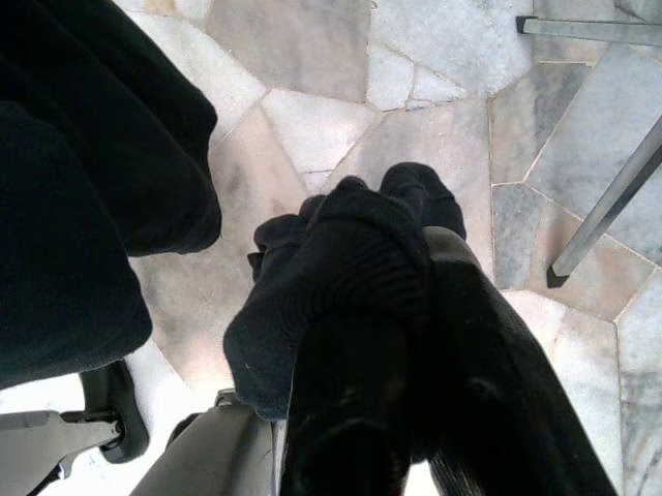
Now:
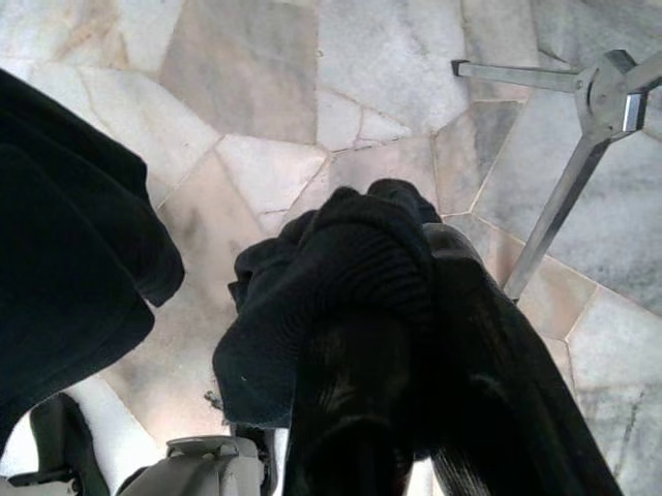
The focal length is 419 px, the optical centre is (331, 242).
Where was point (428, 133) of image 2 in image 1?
[485, 96]
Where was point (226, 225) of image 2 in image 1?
[268, 183]
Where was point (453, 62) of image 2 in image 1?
[518, 18]
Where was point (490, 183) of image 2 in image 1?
[548, 152]
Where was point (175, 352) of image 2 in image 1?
[214, 308]
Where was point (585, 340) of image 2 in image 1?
[636, 323]
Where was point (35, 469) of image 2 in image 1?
[82, 408]
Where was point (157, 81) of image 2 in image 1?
[203, 29]
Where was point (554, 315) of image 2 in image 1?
[605, 295]
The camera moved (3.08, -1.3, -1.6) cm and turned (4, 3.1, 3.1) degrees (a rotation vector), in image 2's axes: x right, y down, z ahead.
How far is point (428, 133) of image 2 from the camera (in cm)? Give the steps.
Match in image 1: (485, 96)
Lens distortion: small
Corrected for the turn = (485, 96) rotated by (-4, -3.1, -3.1) degrees = (450, 123)
Shift in x = 450 - 428 = 22 px
Pixels from centre = 450 - 331 = 119 px
Depth = (focal length · move right - pixels from centre · move ahead) / shift = (419 · 3.08 - 119 · (-1.6)) / 22 = (1290.52 - (-190.4)) / 22 = 1480.92 / 22 = 67.3 cm
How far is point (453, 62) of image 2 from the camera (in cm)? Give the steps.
Match in image 1: (518, 18)
Lens distortion: small
Corrected for the turn = (518, 18) rotated by (-4, -3.1, -3.1) degrees = (475, 50)
Shift in x = 475 - 453 = 22 px
Pixels from centre = 475 - 331 = 144 px
Depth = (focal length · move right - pixels from centre · move ahead) / shift = (419 · 3.08 - 144 · (-1.6)) / 22 = (1290.52 - (-230.4)) / 22 = 1520.92 / 22 = 69.1 cm
